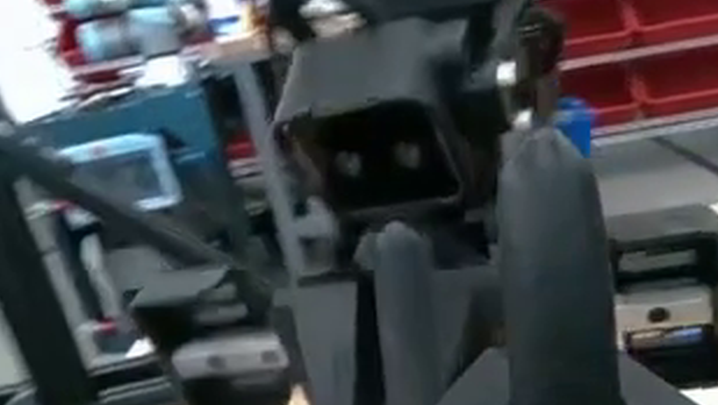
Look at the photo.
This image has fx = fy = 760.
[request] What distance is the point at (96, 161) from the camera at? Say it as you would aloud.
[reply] Two hundred thirty-six centimetres
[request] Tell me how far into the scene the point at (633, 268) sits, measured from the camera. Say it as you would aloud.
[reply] Twenty-one centimetres
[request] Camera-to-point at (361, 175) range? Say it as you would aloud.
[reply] Twenty-three centimetres
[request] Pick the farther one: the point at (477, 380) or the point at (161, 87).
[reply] The point at (161, 87)
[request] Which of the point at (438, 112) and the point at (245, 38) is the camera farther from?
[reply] The point at (245, 38)
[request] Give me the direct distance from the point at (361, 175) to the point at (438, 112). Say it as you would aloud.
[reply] Three centimetres
